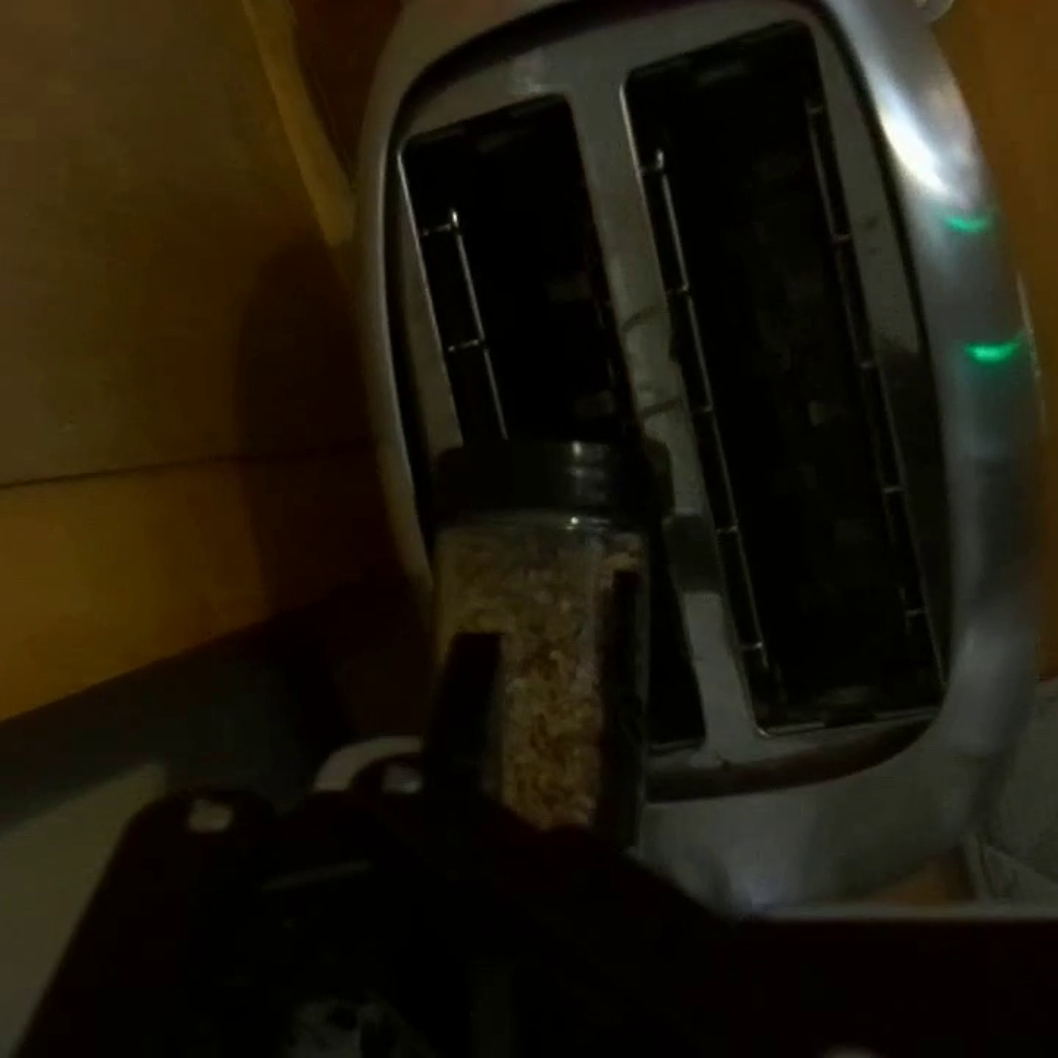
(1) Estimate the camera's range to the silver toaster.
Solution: 23.8 centimeters
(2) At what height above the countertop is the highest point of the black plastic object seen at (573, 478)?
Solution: 20.5 centimeters
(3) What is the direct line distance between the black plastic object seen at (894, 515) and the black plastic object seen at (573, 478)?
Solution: 6.8 centimeters
